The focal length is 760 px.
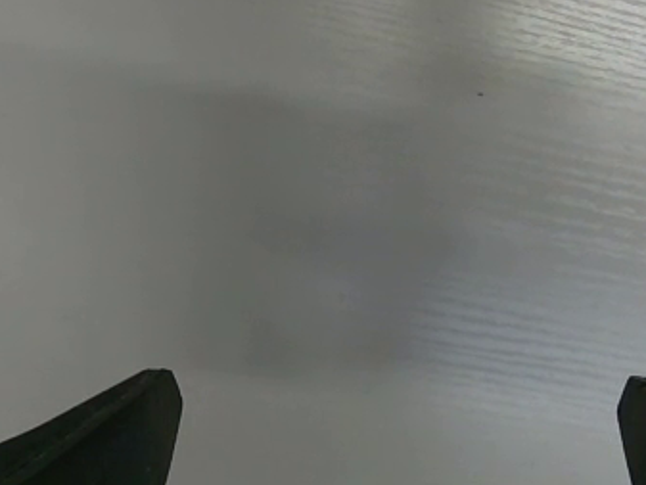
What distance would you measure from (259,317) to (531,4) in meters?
0.129

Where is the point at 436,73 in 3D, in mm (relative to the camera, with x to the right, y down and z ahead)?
(33, -49, 221)

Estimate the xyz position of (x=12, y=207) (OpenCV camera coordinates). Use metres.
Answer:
(-0.099, -0.011, 0.255)

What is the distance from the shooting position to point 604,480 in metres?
0.253

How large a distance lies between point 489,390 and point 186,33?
0.484 ft

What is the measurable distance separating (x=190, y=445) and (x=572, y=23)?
7.48 inches

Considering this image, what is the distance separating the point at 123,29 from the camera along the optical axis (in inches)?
9.15

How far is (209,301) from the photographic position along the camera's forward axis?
25.5 cm

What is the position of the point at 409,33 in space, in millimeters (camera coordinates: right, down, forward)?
(25, -60, 219)

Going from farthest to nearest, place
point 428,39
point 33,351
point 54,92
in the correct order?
point 33,351 → point 54,92 → point 428,39

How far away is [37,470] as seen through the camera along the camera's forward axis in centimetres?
9.7

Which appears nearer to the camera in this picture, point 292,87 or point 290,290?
point 292,87

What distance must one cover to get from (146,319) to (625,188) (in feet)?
0.529

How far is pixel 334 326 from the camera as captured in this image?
0.823 ft

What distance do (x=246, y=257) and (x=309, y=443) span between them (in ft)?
0.234

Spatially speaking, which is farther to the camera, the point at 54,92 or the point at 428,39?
the point at 54,92

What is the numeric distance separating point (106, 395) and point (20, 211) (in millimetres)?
142

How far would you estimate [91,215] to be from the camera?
0.252 meters

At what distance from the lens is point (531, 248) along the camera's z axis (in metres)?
0.232

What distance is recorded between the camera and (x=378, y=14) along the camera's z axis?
0.719 ft

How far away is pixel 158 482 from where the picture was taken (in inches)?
5.54

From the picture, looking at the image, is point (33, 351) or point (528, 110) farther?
point (33, 351)

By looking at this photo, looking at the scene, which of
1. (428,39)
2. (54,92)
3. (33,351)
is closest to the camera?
(428,39)
